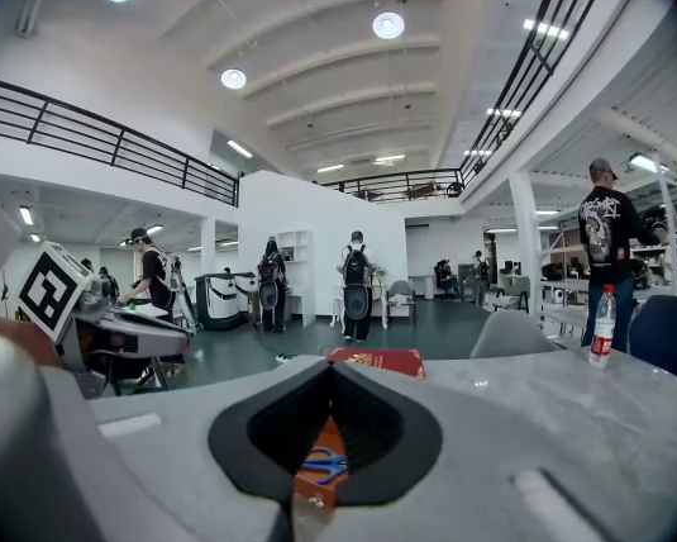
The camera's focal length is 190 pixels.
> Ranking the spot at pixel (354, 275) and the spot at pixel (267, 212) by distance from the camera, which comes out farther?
The spot at pixel (267, 212)
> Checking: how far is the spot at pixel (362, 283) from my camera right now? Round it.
Around 2.6 m
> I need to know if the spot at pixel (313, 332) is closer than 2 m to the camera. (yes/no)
No
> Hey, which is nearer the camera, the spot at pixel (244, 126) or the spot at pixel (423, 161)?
The spot at pixel (244, 126)
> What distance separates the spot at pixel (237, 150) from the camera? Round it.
Around 5.7 m
